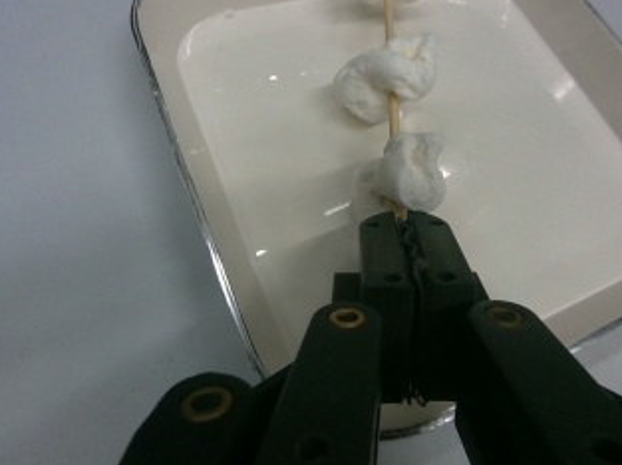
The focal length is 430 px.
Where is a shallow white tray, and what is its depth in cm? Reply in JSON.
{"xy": [589, 209], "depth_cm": 13.8}
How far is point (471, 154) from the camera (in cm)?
13.9
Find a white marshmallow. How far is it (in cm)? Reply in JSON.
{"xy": [396, 68], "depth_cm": 10.3}
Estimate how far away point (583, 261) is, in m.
0.130
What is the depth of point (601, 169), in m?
0.145
